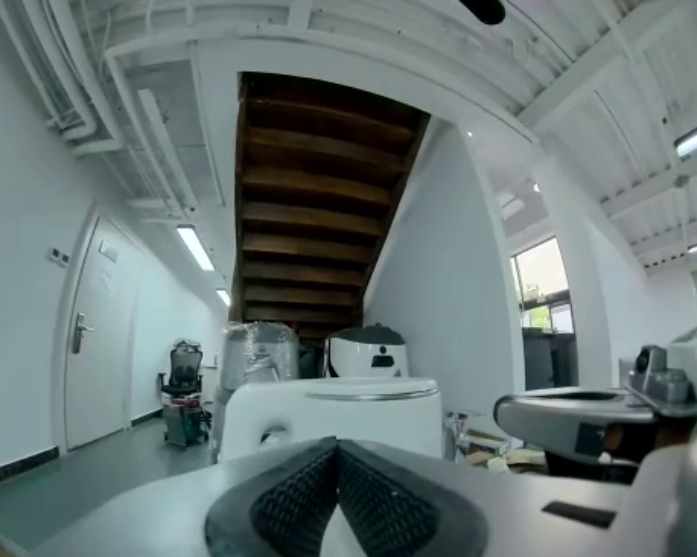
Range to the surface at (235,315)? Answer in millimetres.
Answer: Estimated at 2224 mm.
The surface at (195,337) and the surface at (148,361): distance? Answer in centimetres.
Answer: About 182.2 cm, straight-line.
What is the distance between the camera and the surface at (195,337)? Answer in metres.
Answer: 4.096 m or so.
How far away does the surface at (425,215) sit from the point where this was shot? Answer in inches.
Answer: About 68.2 in from the camera.
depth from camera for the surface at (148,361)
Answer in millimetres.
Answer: Maybe 2338 mm.
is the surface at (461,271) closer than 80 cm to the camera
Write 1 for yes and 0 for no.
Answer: 0
